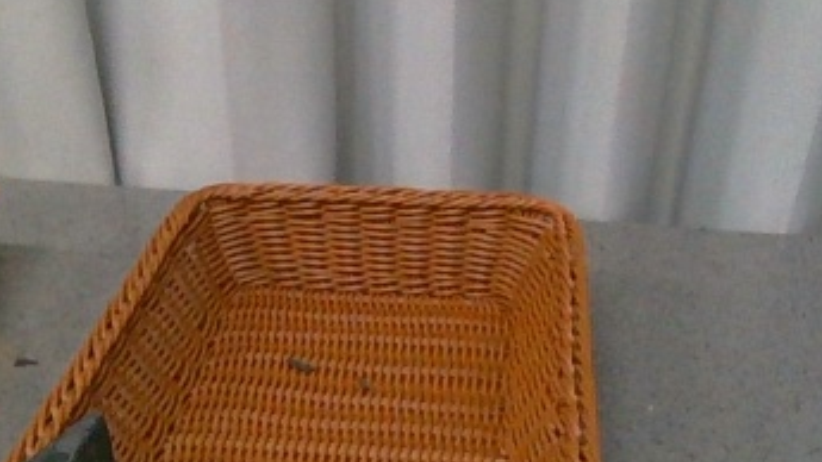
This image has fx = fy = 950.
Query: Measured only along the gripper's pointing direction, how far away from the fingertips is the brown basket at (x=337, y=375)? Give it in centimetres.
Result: 33.7 centimetres
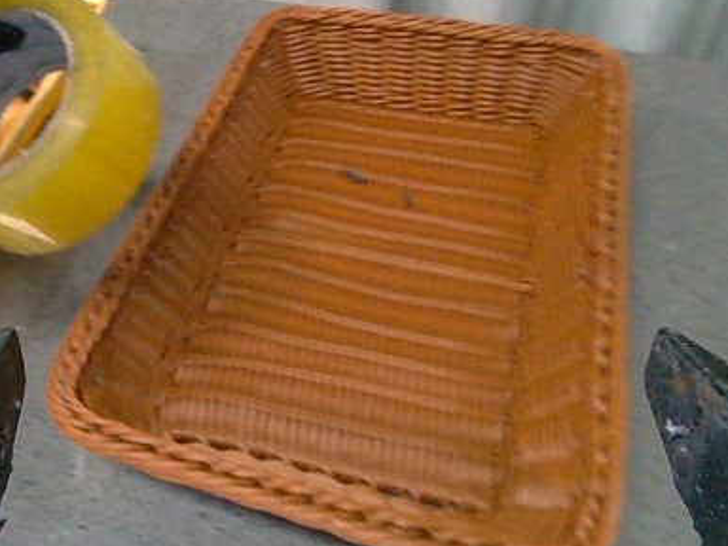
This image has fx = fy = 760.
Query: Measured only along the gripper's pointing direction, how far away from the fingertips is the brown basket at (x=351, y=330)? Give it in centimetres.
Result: 23.7 centimetres
